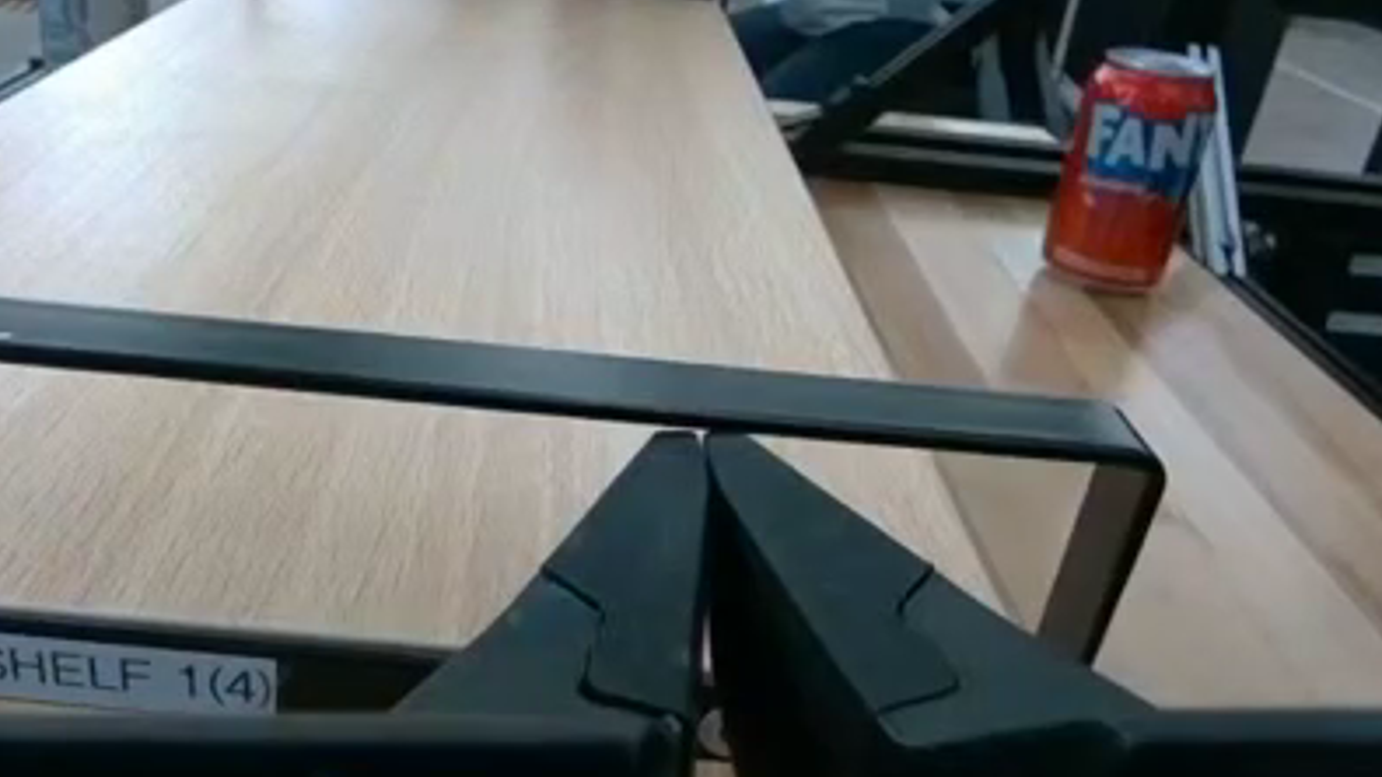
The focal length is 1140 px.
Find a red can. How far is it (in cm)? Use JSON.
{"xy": [1145, 103], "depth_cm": 57.8}
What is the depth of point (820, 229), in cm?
25.1
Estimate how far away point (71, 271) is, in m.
0.203
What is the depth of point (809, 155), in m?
0.756
